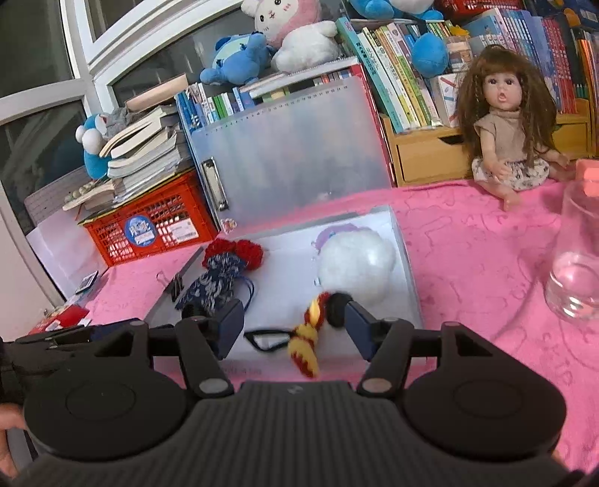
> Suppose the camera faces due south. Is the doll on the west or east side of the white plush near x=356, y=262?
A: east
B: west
B
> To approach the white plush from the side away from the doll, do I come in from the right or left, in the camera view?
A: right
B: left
B
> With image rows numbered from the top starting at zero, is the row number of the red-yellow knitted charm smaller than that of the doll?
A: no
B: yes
A
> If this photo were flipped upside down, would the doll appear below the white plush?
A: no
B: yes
B
